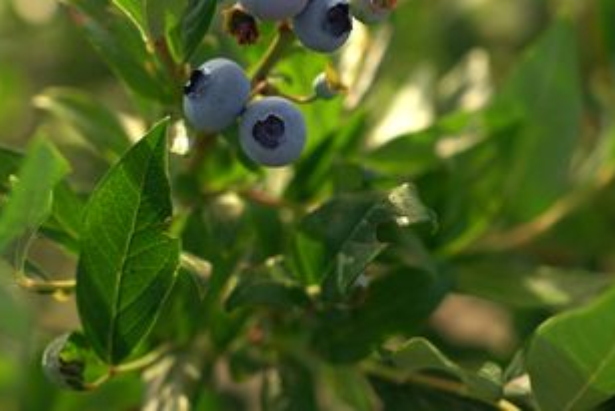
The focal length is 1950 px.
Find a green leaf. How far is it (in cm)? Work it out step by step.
Position in the image: (127, 249)
Edges: (111, 363), (161, 121)
Size in the image = sqrt((161 - 111)^2 + (363 - 121)^2) = 247 px
Actual size: about 4.4 cm
Distance = focal length * actual size / size in the image = 1950 * 4.4 / 247 = 34.7 cm
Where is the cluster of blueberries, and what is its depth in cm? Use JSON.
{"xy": [313, 31], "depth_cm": 34.5}
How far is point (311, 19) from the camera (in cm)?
34.4
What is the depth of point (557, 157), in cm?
46.5
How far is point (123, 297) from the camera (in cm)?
35.2
